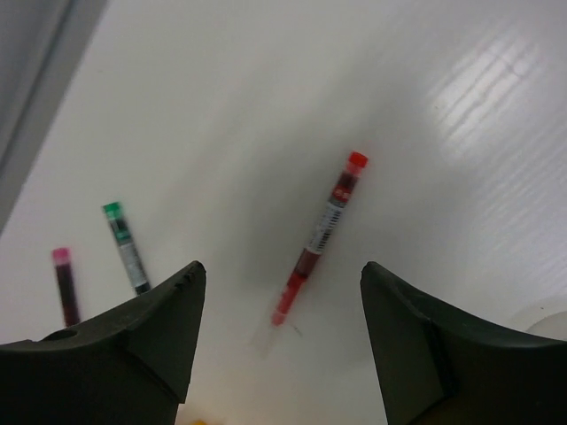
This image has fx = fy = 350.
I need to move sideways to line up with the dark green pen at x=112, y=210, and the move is 4.5 inches left.
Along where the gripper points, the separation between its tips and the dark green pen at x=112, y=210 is 3.0 inches.
